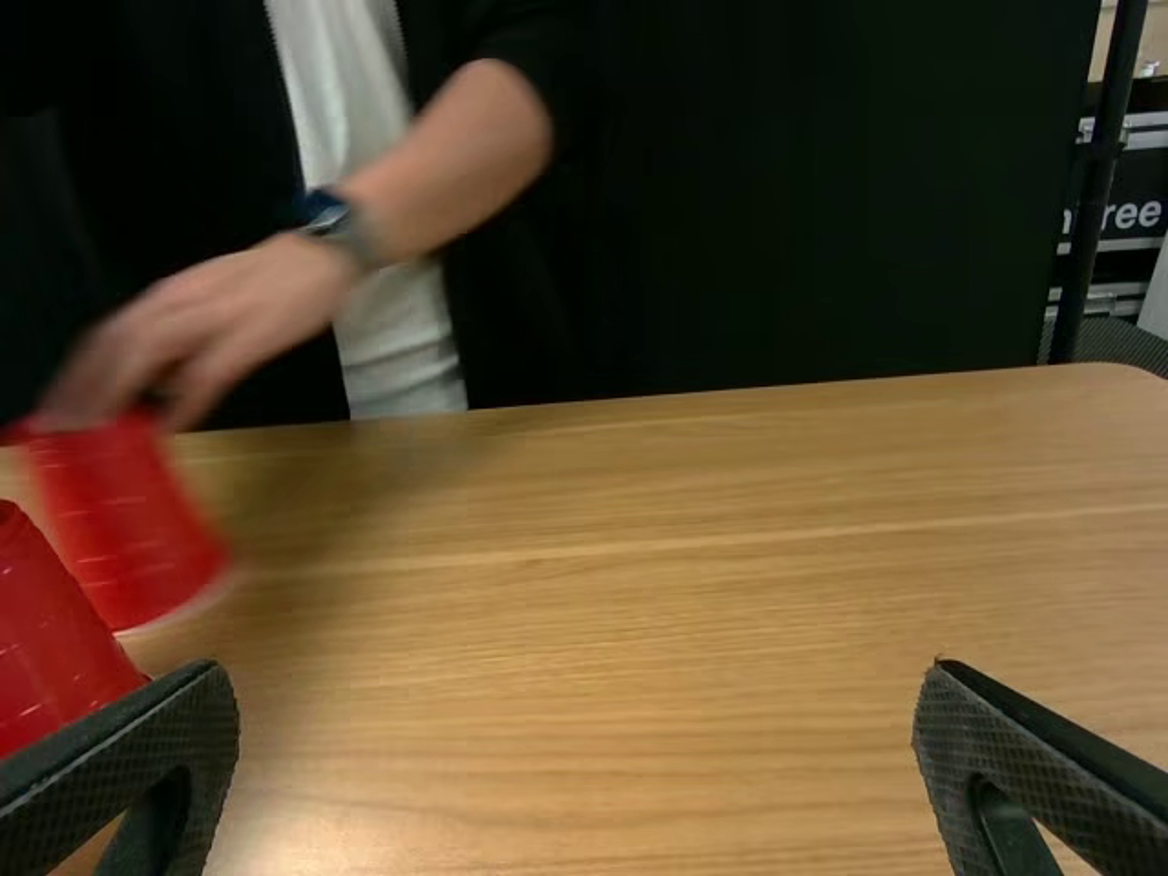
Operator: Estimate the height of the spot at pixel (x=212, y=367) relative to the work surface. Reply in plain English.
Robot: Measured up from the work surface, the spot at pixel (x=212, y=367) is at 13 centimetres.
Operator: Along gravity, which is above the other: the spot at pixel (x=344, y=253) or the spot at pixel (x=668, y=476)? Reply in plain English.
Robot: The one that's higher is the spot at pixel (x=344, y=253).
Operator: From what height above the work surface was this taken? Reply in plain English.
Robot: The lens's height over the work surface is 24 centimetres.
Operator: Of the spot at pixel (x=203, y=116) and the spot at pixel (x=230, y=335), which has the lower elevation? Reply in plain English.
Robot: Of the spot at pixel (x=203, y=116) and the spot at pixel (x=230, y=335), the spot at pixel (x=230, y=335) is lower.
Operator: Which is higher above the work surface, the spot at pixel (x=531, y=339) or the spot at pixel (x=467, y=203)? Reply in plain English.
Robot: The one that's higher is the spot at pixel (x=467, y=203).
